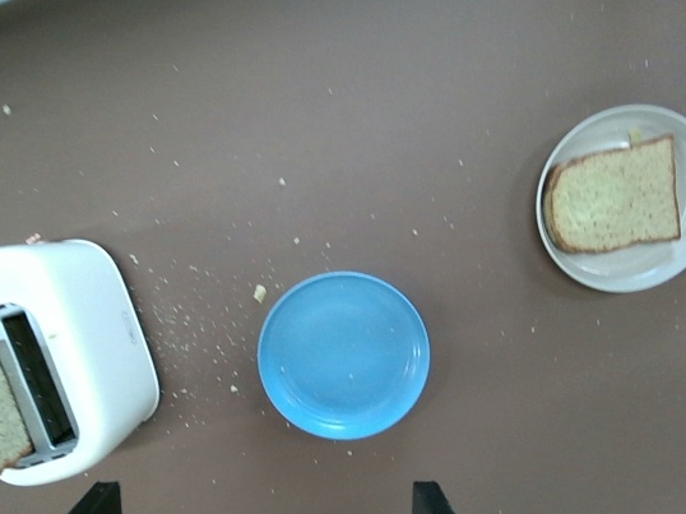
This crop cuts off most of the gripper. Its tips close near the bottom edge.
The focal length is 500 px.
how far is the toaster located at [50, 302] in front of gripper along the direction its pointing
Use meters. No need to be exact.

0.27 meters

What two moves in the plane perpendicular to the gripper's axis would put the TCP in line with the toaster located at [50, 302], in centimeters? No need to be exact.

left: 21 centimeters and up: 4 centimeters

